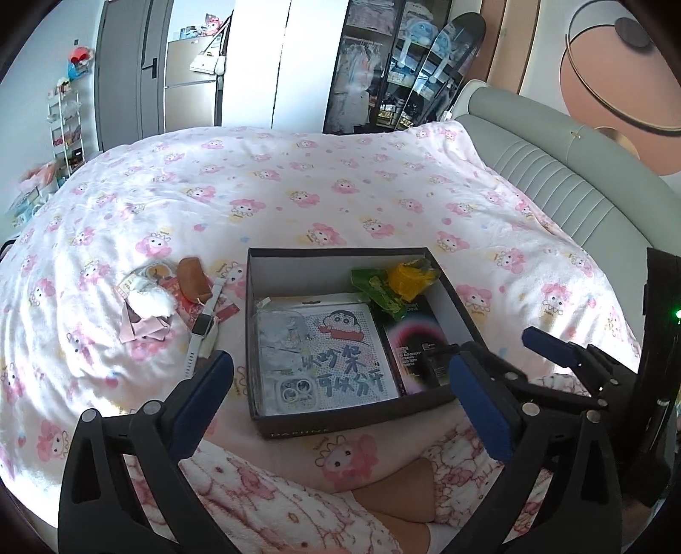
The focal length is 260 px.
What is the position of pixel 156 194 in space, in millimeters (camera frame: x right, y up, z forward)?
(-504, 246, 571)

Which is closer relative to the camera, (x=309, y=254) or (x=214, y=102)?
(x=309, y=254)

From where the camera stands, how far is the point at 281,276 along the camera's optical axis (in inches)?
14.98

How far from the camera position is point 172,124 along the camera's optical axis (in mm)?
1342

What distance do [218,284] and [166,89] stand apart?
5.839ft

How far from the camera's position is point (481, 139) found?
98.7cm

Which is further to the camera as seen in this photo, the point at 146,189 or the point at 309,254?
the point at 146,189

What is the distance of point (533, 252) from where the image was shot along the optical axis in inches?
21.08

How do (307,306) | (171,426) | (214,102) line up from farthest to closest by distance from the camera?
(214,102), (307,306), (171,426)

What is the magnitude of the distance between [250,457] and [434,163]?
3.748 ft

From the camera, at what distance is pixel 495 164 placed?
91.3 cm

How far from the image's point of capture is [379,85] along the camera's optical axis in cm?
165.6

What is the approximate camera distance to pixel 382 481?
0.248m

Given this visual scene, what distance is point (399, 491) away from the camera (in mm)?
236

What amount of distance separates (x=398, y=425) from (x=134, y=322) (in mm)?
414

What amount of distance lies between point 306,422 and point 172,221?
52.2 centimetres

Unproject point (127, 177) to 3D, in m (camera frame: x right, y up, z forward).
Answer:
(-0.710, 0.355, 0.618)

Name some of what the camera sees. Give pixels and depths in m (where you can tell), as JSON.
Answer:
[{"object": "dark open box", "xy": [341, 422], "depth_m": 0.258}, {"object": "white watch", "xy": [202, 328], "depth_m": 0.342}, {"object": "clear phone case", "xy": [281, 345]}, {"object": "pink patterned bedcover", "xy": [298, 192], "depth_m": 0.700}, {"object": "green wrapper", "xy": [379, 292], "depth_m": 0.397}, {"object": "brown pouch", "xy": [194, 281], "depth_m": 0.396}]
